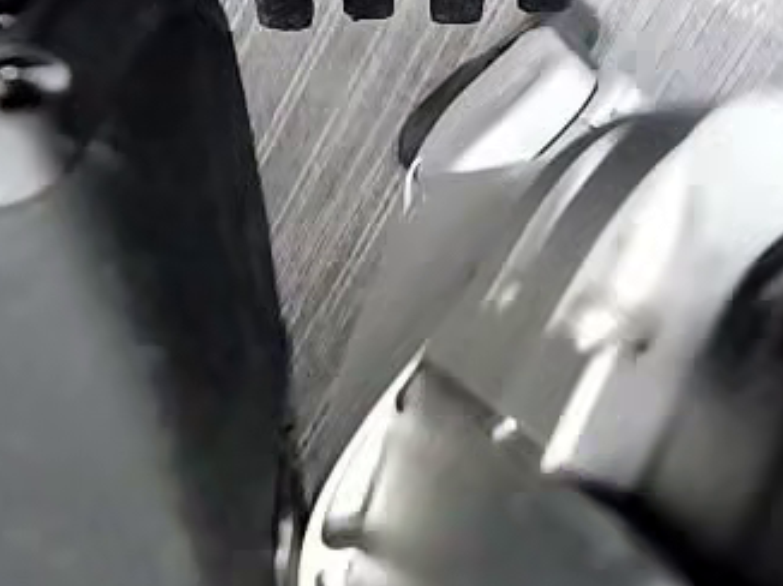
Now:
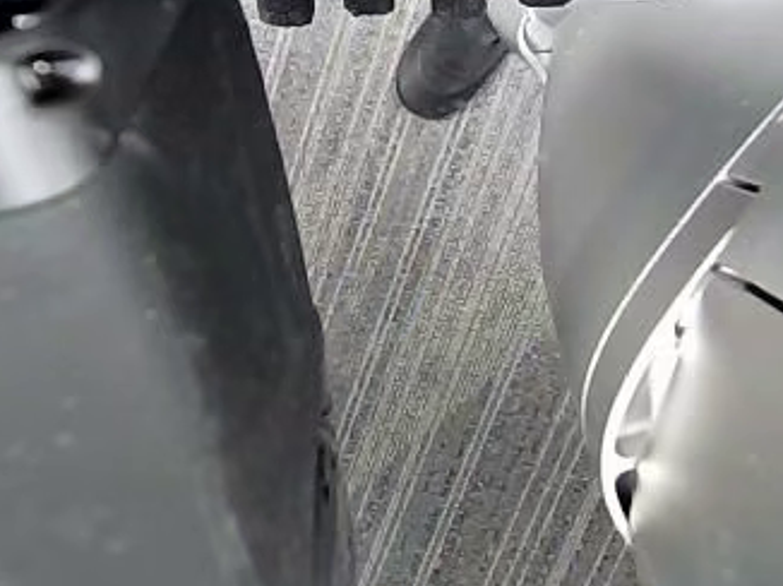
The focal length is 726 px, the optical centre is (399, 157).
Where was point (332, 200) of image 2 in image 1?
[317, 241]
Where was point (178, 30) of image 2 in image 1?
on the gripper
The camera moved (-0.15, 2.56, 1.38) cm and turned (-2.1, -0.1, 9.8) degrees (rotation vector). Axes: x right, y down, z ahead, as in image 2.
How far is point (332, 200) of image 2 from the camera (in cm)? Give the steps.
In image 1: (317, 241)
Lens distortion: small
Without the rotation = (317, 241) rotated by (2.1, 0.1, -9.8) degrees = (332, 227)
Disparity in y = 227 − 200 = 27 px
Pixels from centre = 227 − 157 = 70 px
Depth = (focal length × move down − pixels from centre × move ahead) / disparity = (726 × 2.56 − 70 × 1.38) / 27 = (1858.56 − 96.6) / 27 = 1761.96 / 27 = 65.3 cm
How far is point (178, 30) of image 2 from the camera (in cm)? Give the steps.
In image 1: it moves with the camera, so can't triangulate
Estimated depth ≈ 5.4 cm
